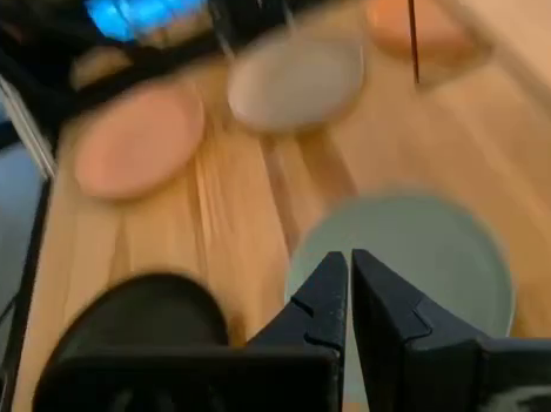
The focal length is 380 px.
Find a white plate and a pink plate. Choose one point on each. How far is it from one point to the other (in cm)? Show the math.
White plate: at (296, 79), depth ~ 52.3 cm
Pink plate: at (140, 141), depth ~ 54.7 cm
Difference in the image plane ~ 24.0 cm
Depth difference = 54.7 - 52.3 = 2.4 cm
Total distance = sqrt(difference in the image plane**2 + depth difference**2) = sqrt(24.0**2 + 2.4**2) = 24.1 cm
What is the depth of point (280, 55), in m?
0.560
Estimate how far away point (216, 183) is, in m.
0.462
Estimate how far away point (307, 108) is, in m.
0.486
